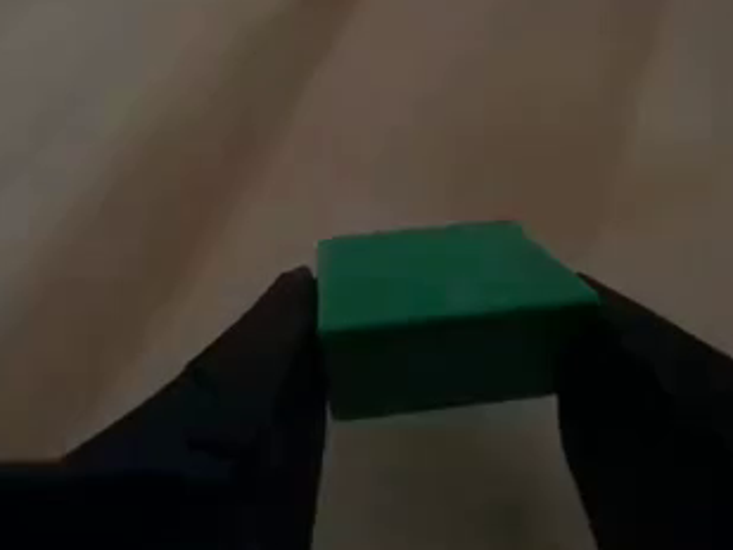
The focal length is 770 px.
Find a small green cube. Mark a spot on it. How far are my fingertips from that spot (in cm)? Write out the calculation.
Where the fingertips would meet: at (446, 314), depth ≈ 11.0 cm
Small green cube: at (447, 311), depth ≈ 8.7 cm
Ahead = object depth − fingertip depth = 8.7 − 11.0 = -2.3 cm
Right of the fingertips ≈ -0.2 cm
Down from the fingertips ≈ -0.4 cm
Total distance = √(ahead² + right² + down²) = √((-2.3)² + (-0.2)² + (-0.4)²) = 2.3 cm
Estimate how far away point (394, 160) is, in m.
0.164
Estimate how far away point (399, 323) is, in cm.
8.5
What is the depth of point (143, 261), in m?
0.145
